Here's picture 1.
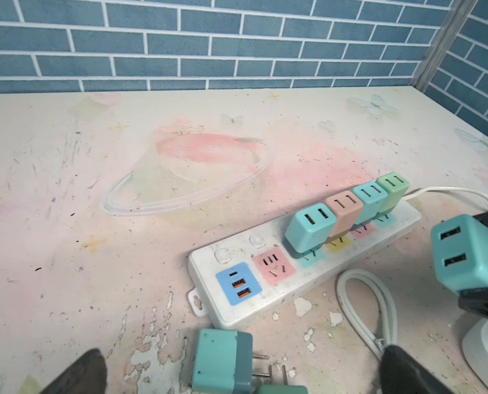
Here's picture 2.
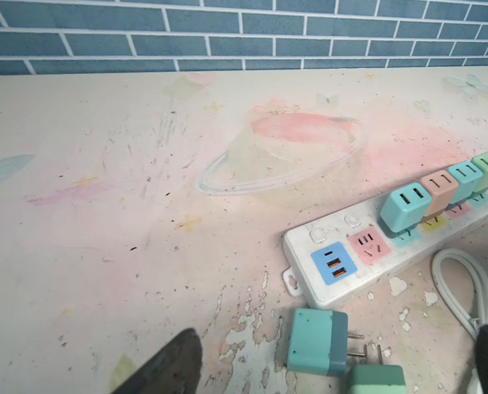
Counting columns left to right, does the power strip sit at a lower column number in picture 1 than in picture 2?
Yes
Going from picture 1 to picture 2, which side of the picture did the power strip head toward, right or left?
Right
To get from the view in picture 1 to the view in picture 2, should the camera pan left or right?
Left
